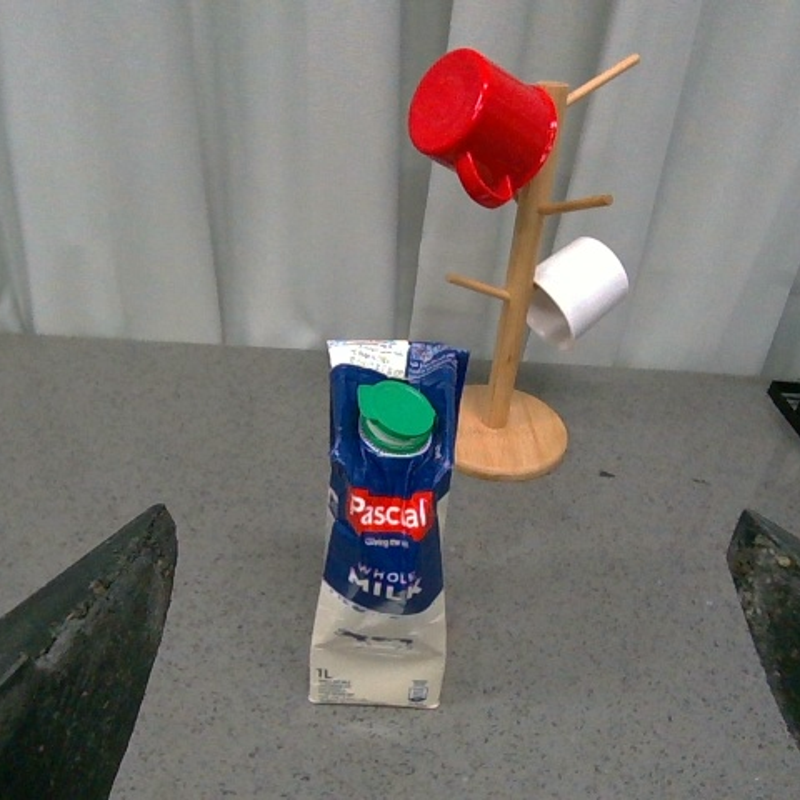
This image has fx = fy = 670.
Question: How far is the cup located at (484, 124) laterally from where the fingertips are?
Answer: right: 4.8 cm

Question: how far in front of the tool tip is the cup located at (484, 124), along the approach
Answer: approximately 34.4 cm

